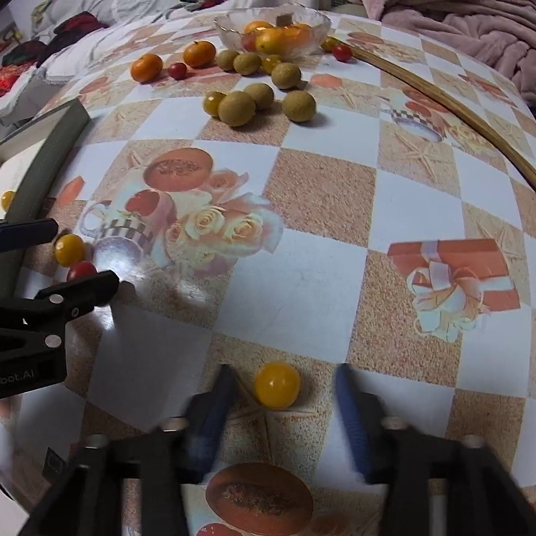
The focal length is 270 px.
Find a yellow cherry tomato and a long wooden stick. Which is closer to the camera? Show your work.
Yellow cherry tomato: at (279, 380), depth: about 10.9 cm
Long wooden stick: at (473, 123), depth: about 17.1 cm
Depths: 10.9 < 17.1
Answer: yellow cherry tomato
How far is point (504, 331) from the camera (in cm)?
12.9
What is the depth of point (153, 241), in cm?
14.6
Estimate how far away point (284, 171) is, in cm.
15.7
